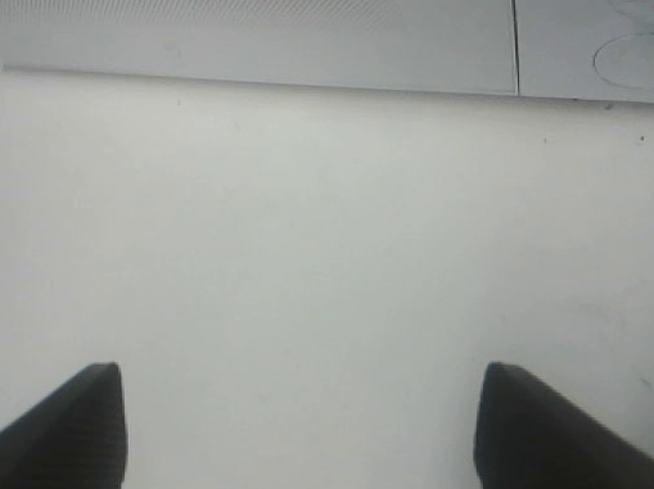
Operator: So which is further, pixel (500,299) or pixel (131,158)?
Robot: pixel (131,158)
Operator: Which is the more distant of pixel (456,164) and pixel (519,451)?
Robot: pixel (456,164)
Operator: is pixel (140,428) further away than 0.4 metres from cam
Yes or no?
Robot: no
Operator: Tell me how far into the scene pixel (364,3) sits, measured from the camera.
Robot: about 0.259 metres
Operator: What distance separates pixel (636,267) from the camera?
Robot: about 0.271 metres
